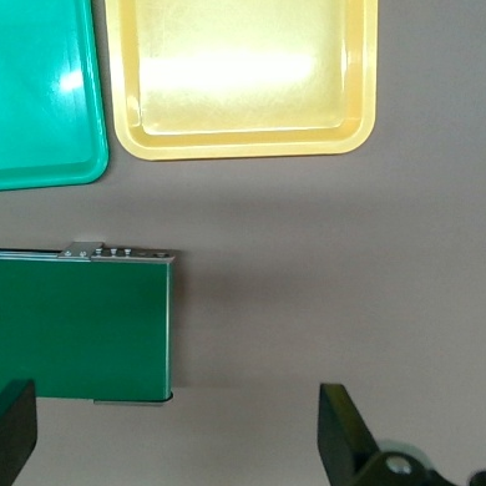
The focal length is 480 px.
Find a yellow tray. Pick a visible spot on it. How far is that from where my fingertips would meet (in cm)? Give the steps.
Where the fingertips would meet: pixel (182, 394), depth ≈ 16.4 cm
Yellow tray: pixel (242, 18), depth ≈ 49.4 cm
Forward = object depth - fingertip depth = 49.4 - 16.4 = 33.0 cm
Right of the fingertips ≈ 4.0 cm
Down from the fingertips ≈ -26.6 cm
Distance = sqrt(forward^2 + right^2 + down^2) = sqrt(33.0^2 + 4.0^2 + (-26.6)^2) = 42.6 cm
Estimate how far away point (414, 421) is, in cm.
58.0
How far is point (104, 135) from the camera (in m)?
0.500
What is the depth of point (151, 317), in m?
0.485
